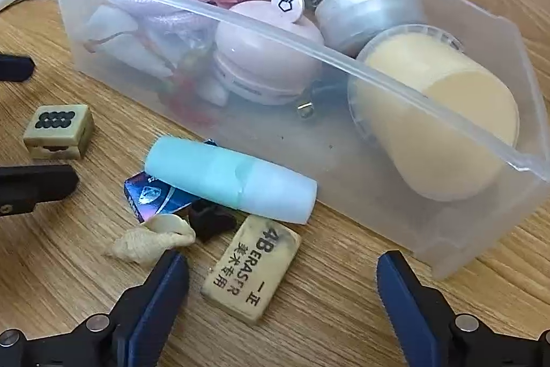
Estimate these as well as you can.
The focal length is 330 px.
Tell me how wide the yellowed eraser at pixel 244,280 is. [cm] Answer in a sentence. From the image, the width of the yellowed eraser at pixel 244,280 is estimated at 2.3 centimeters.
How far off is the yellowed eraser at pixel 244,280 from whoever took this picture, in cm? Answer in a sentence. In this image, the depth of the yellowed eraser at pixel 244,280 is roughly 11.3 centimeters.
